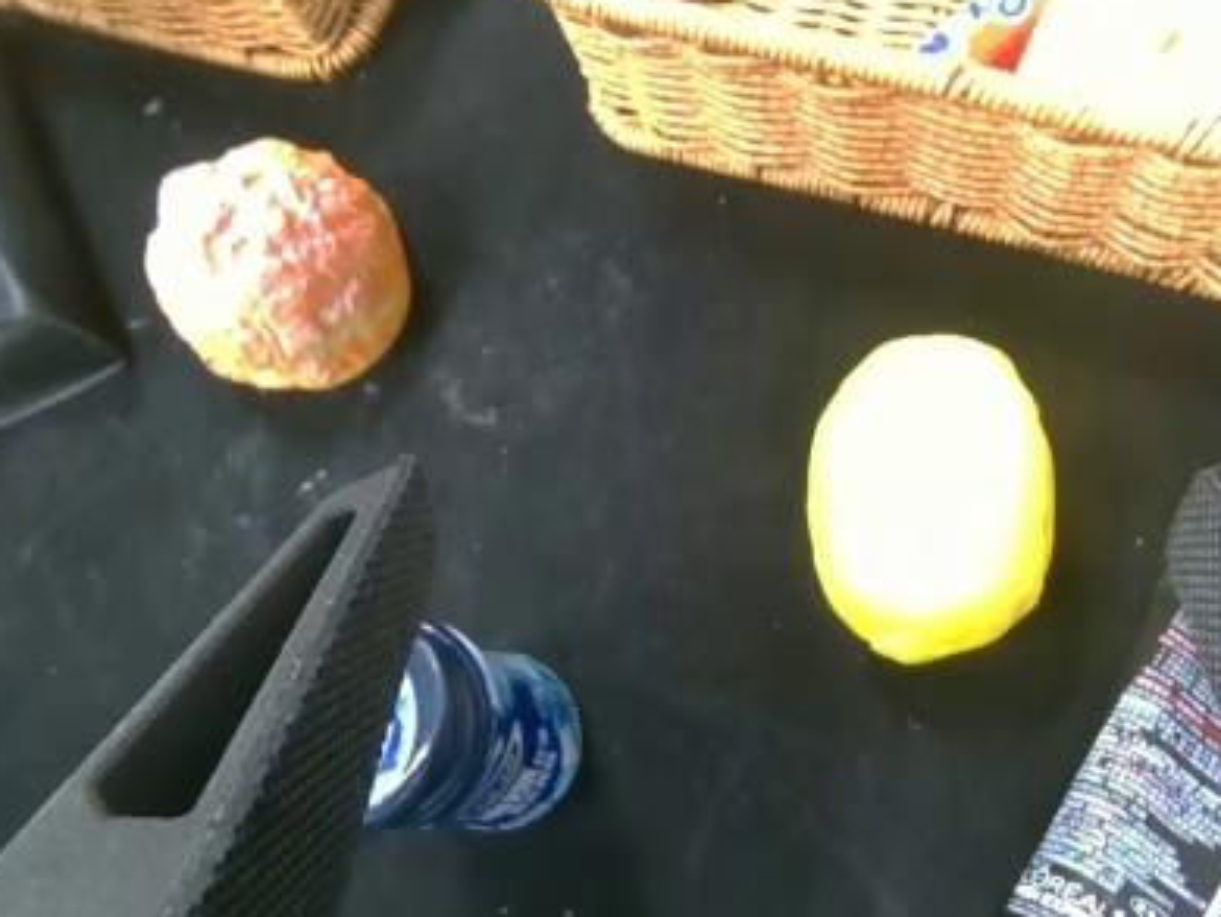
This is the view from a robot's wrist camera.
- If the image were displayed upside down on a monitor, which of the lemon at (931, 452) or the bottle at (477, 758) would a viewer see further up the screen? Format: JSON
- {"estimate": "the bottle"}
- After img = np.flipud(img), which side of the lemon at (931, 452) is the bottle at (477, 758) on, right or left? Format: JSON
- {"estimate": "left"}
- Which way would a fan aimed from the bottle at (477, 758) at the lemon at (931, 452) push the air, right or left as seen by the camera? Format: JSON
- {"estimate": "right"}
